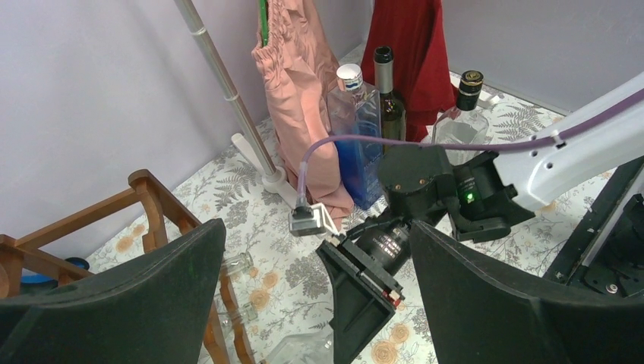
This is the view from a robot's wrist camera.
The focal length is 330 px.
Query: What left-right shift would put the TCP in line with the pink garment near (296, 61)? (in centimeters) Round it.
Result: Left by 4cm.
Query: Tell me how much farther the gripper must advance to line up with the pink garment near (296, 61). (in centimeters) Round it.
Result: 37cm.
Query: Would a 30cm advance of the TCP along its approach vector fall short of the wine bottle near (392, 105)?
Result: Yep.
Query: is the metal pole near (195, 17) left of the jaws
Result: Yep.
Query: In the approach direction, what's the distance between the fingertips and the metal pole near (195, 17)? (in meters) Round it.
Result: 0.36m.
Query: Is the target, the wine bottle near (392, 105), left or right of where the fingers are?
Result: Right.
